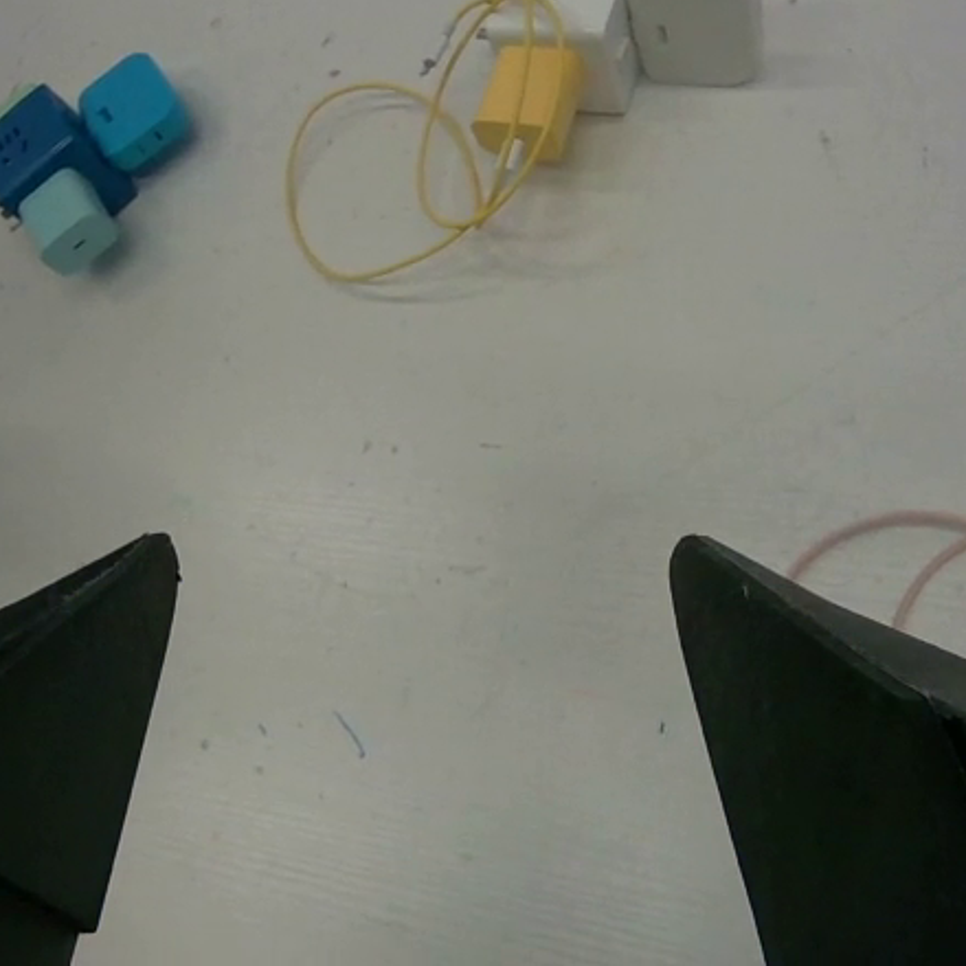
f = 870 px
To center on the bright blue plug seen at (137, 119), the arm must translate left.
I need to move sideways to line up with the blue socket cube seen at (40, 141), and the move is 22 centimeters to the left.
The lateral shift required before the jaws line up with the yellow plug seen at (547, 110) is 5 centimeters to the right.
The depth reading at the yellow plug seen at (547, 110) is 38 centimeters.
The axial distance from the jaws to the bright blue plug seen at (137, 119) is 38 centimeters.
